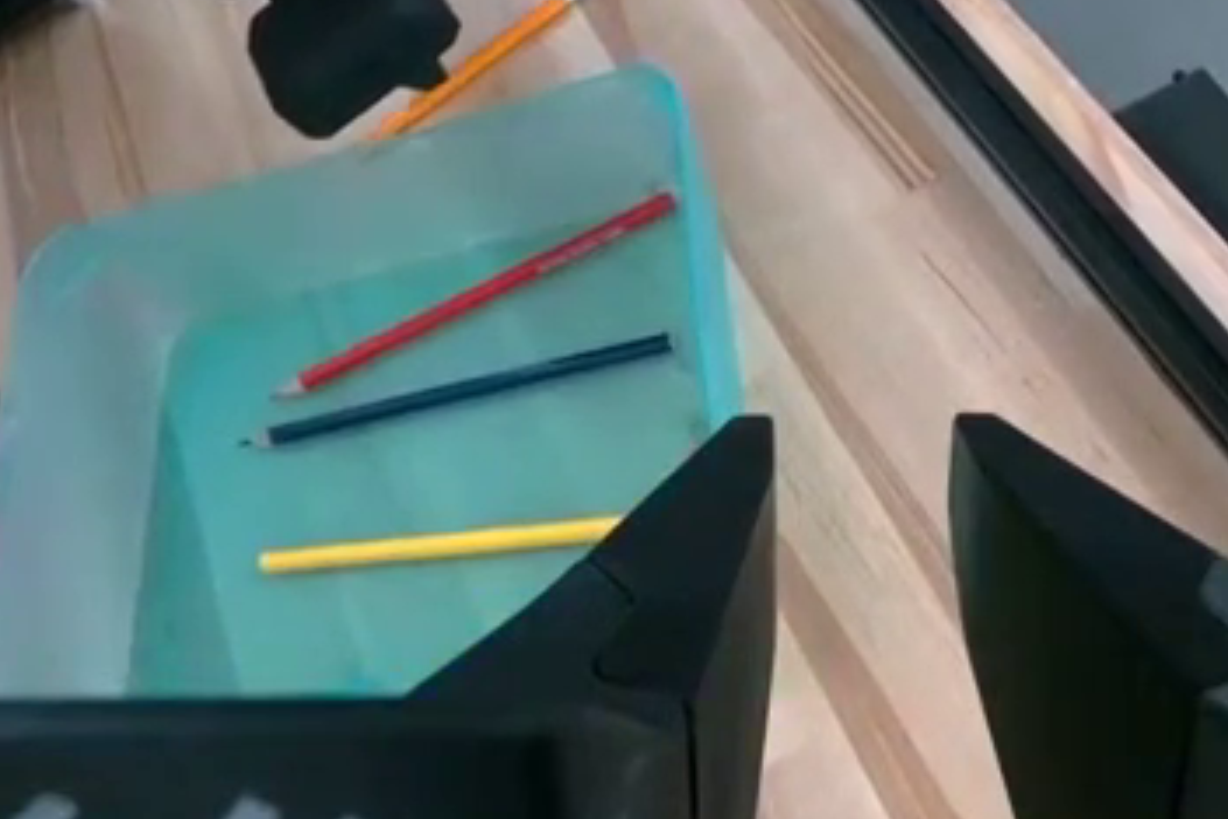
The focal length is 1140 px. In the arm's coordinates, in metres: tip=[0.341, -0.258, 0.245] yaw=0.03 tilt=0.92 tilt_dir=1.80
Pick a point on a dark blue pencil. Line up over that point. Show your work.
Dark blue pencil: pixel (648, 348)
Going straight down, the gripper lands at: (1027, 775)
Offset right in the image ≈ -0.119 m
Offset up in the image ≈ 0.146 m
Image right, in the arm's axes = (cos(yaw), sin(yaw)) = (cos(0.03), sin(0.03)) = (1.000, 0.030)
Image up, in the arm's axes = (-sin(yaw), cos(yaw)) = (-0.030, 1.000)
Move = offset right · image right + offset up · image up = -0.119 · (1.000, 0.030) + 0.146 · (-0.030, 1.000) = (-0.123, 0.142) m
Goal = tip + move = (0.341, -0.258) + (-0.123, 0.142) = (0.218, -0.116) m
Length of the move = √((-0.123)² + 0.142²) = 0.188 m
Already lined up (within 0.02 m)? 0.188 ≥ 0.02, so no
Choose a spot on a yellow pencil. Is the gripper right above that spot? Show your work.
Yellow pencil: pixel (554, 533)
Going straight down, the gripper lands at: (1027, 775)
Offset right in the image ≈ -0.151 m
Offset up in the image ≈ 0.080 m
Image right, in the arm's axes = (cos(yaw), sin(yaw)) = (cos(0.03), sin(0.03)) = (1.000, 0.030)
Image up, in the arm's axes = (-sin(yaw), cos(yaw)) = (-0.030, 1.000)
Move = offset right · image right + offset up · image up = -0.151 · (1.000, 0.030) + 0.080 · (-0.030, 1.000) = (-0.153, 0.075) m
Goal = tip + move = (0.341, -0.258) + (-0.153, 0.075) = (0.188, -0.183) m
Length of the move = √((-0.153)² + 0.075²) = 0.170 m
Lined up (within 0.02 m)? 0.170 ≥ 0.02, so no
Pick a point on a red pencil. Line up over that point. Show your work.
Red pencil: pixel (641, 215)
Going straight down, the gripper lands at: (1027, 775)
Offset right in the image ≈ -0.124 m
Offset up in the image ≈ 0.202 m
Image right, in the arm's axes = (cos(yaw), sin(yaw)) = (cos(0.03), sin(0.03)) = (1.000, 0.030)
Image up, in the arm's axes = (-sin(yaw), cos(yaw)) = (-0.030, 1.000)
Move = offset right · image right + offset up · image up = -0.124 · (1.000, 0.030) + 0.202 · (-0.030, 1.000) = (-0.130, 0.198) m
Goal = tip + move = (0.341, -0.258) + (-0.130, 0.198) = (0.211, -0.060) m
Length of the move = √((-0.130)² + 0.198²) = 0.237 m
Already lined up (within 0.02 m)? 0.237 ≥ 0.02, so no
